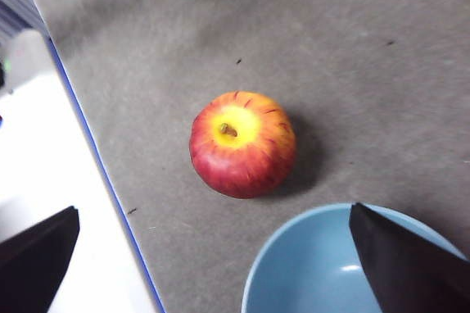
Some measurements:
With the gripper heading straight on, would it miss the dark red apple by more than 5 centimeters? Reply YES or NO. Answer: NO
in the photo, does the blue bowl at 306,276 have to go down or up to get to the dark red apple? Answer: up
In the frame, is the blue bowl at 306,276 right or left of the jaws? Answer: right
If we drive the gripper forward 8 centimeters, do the fingertips stop short of the point where they'd be even with the dark red apple? Reply YES or NO. Answer: YES
